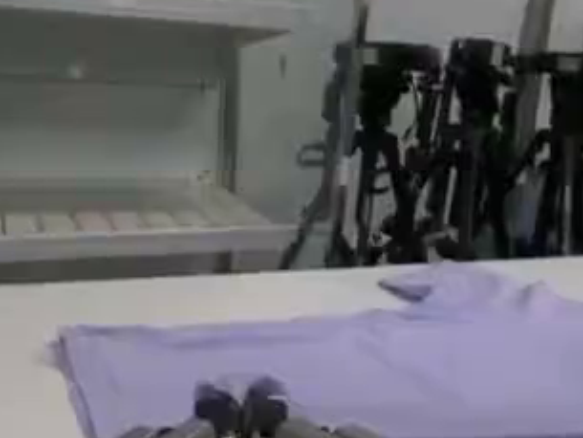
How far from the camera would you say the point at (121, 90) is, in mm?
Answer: 1276 mm.
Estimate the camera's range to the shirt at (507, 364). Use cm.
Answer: 52.2 cm.
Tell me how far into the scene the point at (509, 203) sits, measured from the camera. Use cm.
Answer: 177.3 cm.
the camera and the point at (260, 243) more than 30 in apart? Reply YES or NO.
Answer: YES.
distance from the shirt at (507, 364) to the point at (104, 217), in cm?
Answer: 75.3 cm.
